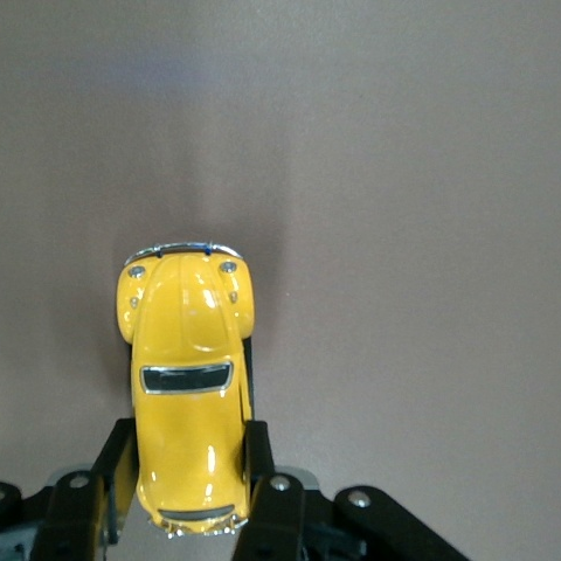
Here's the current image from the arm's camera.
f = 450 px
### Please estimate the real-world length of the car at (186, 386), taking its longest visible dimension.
It comes to about 9.6 centimetres.

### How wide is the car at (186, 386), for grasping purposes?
That'd be about 3.9 centimetres.

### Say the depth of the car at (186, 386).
Approximately 14.1 centimetres.

